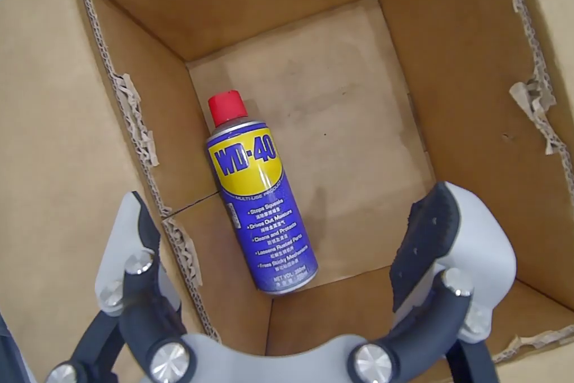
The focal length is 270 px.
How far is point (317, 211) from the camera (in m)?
0.30
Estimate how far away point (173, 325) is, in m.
0.07
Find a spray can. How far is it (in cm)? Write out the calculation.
Pixel: (259, 197)
Endpoints: (220, 93), (291, 292)
Apparent size = sqrt((291 - 220)**2 + (292 - 93)**2) = 211 px
Physical size ~ 19.5 cm
Distance = focal length * physical size / apparent size = 270 * 19.5 / 211 = 25.0 cm
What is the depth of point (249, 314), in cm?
22.6
